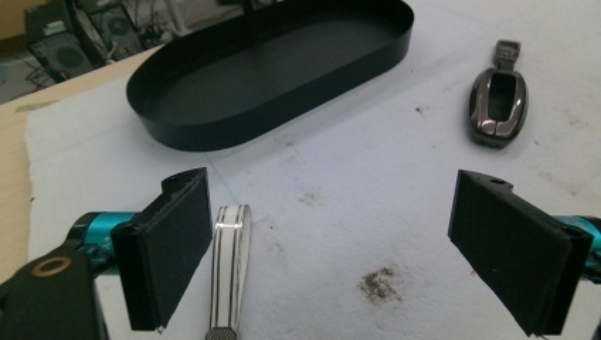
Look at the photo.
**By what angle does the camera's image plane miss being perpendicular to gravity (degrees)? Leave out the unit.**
40

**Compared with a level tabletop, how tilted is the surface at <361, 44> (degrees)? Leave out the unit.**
0

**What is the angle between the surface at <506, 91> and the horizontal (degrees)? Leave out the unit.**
1

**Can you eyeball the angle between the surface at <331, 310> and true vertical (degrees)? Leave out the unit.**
90

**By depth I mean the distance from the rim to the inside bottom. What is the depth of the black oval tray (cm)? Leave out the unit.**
2.8

